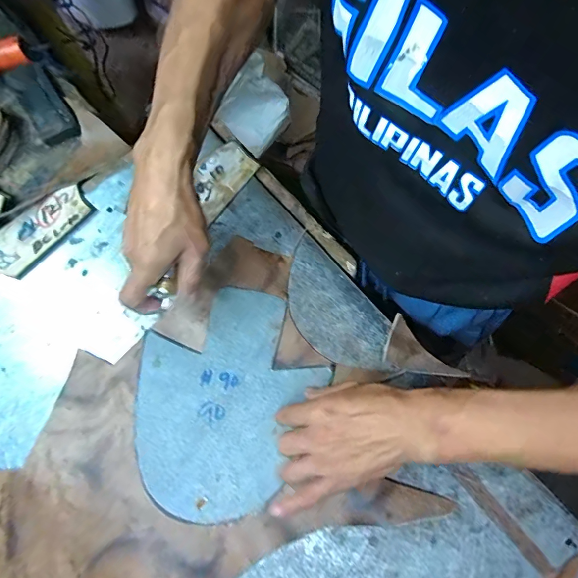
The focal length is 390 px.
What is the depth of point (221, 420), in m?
0.405
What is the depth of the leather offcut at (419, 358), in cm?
41.7
